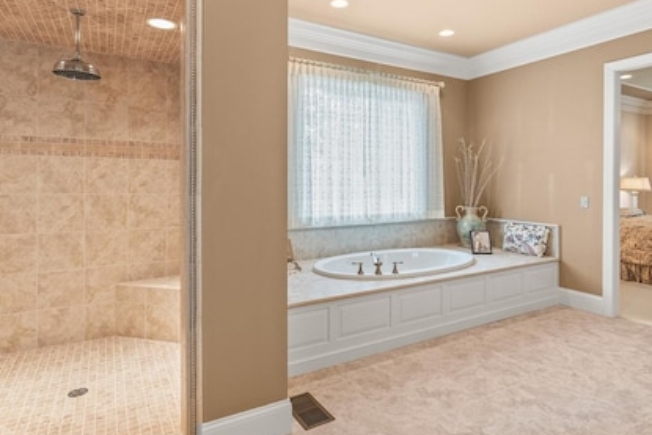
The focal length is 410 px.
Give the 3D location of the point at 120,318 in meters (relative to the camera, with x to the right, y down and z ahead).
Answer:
(-1.61, 0.78, 3.34)

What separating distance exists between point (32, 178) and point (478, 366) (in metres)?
3.41

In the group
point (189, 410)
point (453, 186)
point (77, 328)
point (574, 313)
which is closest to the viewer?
point (189, 410)

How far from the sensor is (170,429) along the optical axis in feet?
6.84

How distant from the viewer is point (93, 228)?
3.23 metres

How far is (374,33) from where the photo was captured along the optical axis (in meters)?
3.95

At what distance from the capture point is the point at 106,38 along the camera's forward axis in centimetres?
287

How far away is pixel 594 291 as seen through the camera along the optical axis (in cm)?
381

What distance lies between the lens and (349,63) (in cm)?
409

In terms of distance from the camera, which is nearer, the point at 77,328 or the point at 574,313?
the point at 77,328

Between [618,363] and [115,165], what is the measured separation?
156 inches

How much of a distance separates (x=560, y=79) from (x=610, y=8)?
76 cm

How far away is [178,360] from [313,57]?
2861mm

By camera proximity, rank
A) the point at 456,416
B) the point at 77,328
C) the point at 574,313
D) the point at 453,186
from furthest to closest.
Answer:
1. the point at 453,186
2. the point at 574,313
3. the point at 77,328
4. the point at 456,416

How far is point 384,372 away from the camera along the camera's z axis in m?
2.73

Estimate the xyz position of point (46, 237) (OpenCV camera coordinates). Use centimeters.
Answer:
(-204, 13, 308)

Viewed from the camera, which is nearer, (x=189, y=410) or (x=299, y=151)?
(x=189, y=410)

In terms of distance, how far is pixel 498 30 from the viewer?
3823 millimetres

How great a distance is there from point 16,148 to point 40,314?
1.21 m

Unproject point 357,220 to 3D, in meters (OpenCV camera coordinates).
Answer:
(0.33, 0.01, 4.14)

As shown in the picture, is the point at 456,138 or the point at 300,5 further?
the point at 456,138

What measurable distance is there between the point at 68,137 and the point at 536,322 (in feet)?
13.6

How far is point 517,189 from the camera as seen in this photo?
446 cm
